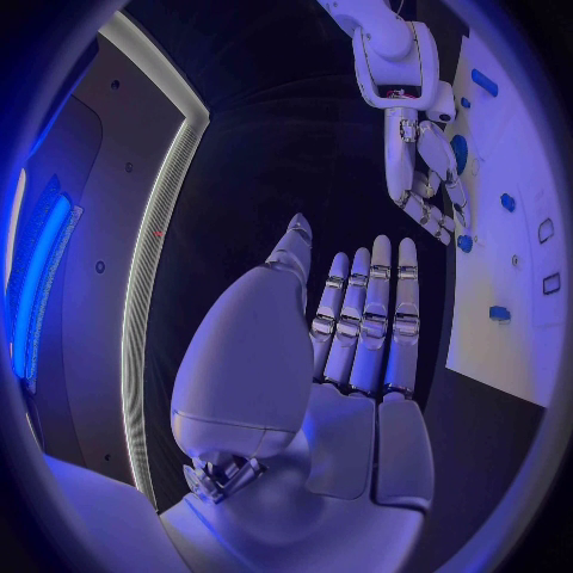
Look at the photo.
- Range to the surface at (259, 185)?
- 756 millimeters, roughly.
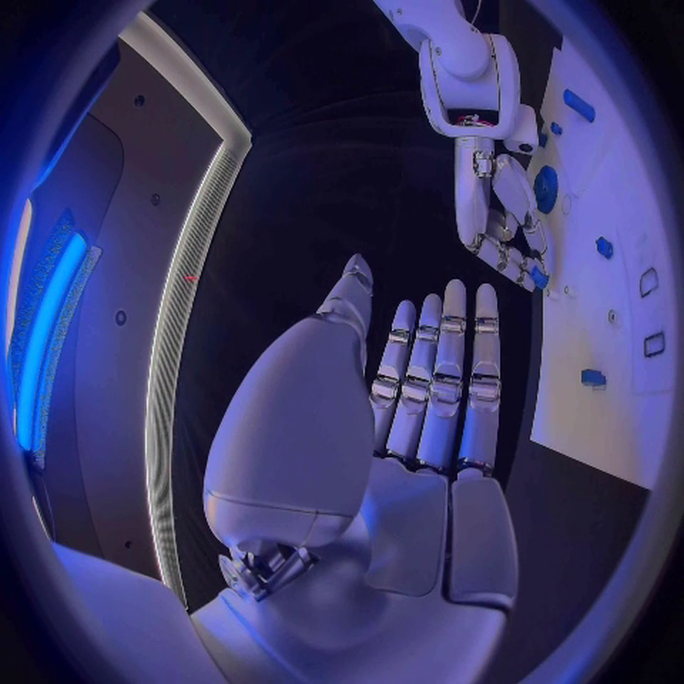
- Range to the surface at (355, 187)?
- 710 millimeters, roughly.
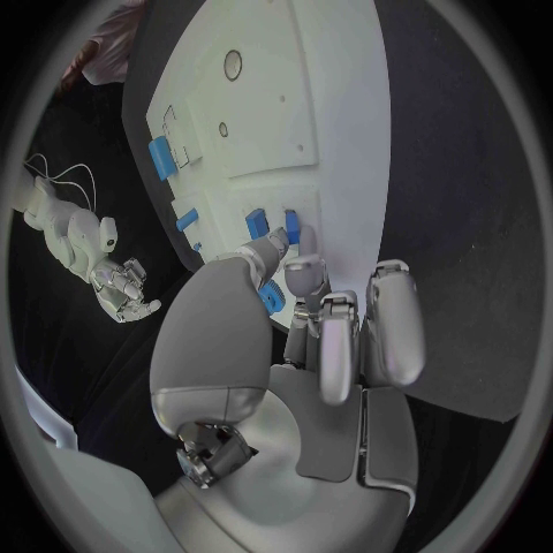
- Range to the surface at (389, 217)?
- 94 millimeters, roughly.
